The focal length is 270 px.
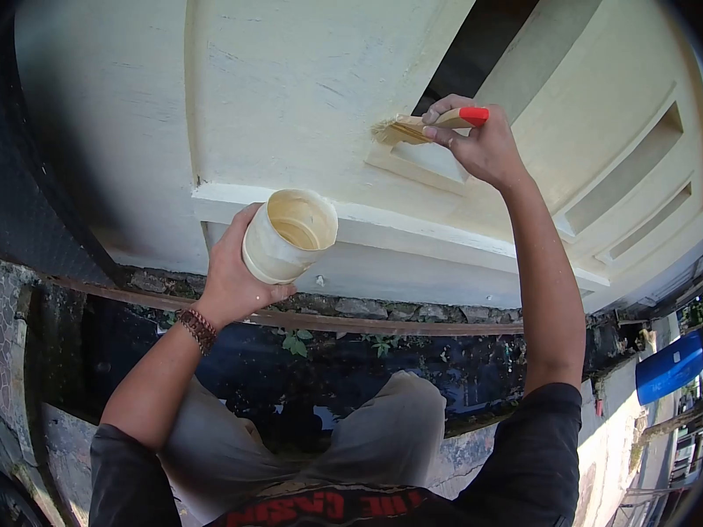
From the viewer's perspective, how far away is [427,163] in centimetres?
39.8

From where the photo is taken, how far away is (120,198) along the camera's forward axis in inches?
15.17

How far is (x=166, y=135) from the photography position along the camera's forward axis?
0.960 ft

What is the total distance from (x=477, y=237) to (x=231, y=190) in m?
0.514

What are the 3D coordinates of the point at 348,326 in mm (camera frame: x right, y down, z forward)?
(-7, 166, 698)

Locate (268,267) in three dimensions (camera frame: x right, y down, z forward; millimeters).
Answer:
(-85, 4, 268)

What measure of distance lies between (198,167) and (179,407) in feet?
1.209

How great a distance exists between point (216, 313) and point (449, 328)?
2.342ft

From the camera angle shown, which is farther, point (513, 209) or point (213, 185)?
point (213, 185)

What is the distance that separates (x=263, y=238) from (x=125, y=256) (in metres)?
0.673

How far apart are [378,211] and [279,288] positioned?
0.898 ft

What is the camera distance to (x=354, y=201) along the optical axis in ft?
1.622

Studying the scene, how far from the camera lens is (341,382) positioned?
3.157 feet

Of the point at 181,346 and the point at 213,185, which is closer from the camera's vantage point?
the point at 181,346

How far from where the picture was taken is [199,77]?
242 mm

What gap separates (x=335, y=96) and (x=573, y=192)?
0.522 m

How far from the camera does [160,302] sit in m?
0.542

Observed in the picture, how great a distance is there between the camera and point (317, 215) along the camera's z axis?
31.4 centimetres

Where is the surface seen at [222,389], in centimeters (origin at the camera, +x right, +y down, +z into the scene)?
(-45.0, 44.3, 79.9)

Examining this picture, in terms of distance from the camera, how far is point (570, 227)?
1.843 ft
